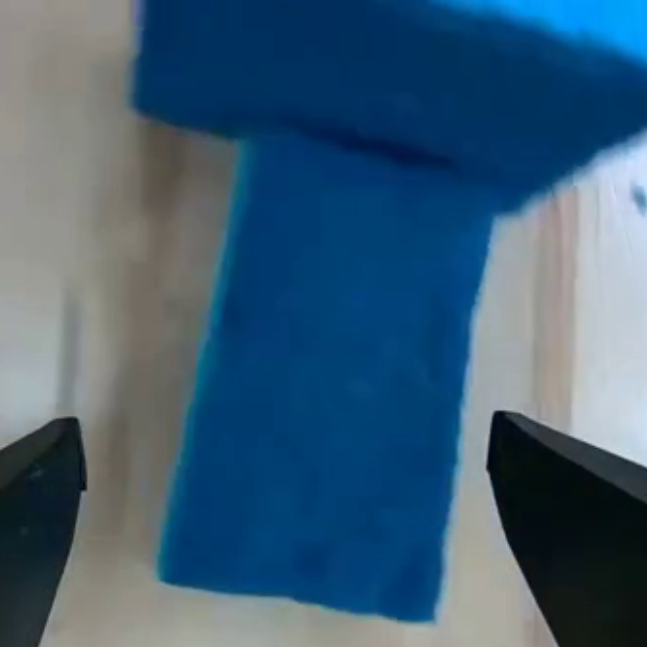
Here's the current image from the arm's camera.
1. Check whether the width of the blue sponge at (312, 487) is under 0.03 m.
nope
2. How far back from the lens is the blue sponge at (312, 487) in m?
0.142 m
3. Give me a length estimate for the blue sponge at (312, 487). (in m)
0.103 m
